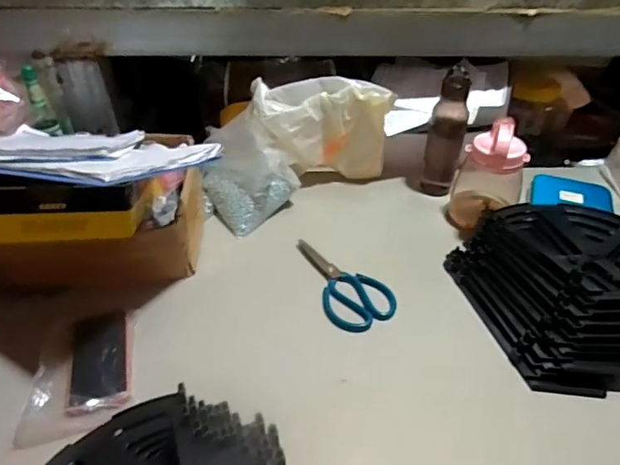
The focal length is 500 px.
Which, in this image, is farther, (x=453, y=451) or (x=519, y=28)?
(x=519, y=28)

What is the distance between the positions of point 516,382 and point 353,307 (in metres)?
0.25

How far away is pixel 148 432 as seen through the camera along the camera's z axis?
55.2 centimetres

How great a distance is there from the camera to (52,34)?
35.51 inches

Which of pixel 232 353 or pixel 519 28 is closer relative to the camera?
pixel 232 353

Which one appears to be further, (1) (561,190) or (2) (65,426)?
(1) (561,190)

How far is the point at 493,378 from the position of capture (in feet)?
2.27

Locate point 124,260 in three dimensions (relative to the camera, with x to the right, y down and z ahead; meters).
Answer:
(-0.288, 0.044, 0.773)

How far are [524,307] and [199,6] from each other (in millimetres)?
738

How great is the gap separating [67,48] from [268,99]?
1.246ft

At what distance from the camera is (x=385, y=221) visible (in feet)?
3.00

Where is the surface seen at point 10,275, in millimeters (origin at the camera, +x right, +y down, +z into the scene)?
(-459, 66, 757)

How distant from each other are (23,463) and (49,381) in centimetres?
9.7

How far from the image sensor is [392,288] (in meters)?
0.81

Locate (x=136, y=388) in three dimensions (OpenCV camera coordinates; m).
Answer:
(-0.225, 0.202, 0.644)

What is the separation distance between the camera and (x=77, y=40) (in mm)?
903

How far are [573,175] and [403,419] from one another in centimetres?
78.4

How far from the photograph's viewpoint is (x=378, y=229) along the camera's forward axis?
898mm

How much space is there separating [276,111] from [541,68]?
2.259 feet

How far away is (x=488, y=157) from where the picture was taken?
84.7cm

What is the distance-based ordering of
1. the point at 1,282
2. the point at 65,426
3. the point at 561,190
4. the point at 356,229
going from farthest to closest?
the point at 561,190 > the point at 356,229 > the point at 1,282 > the point at 65,426

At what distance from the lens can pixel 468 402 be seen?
666 millimetres

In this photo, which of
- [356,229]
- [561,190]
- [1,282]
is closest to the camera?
[1,282]
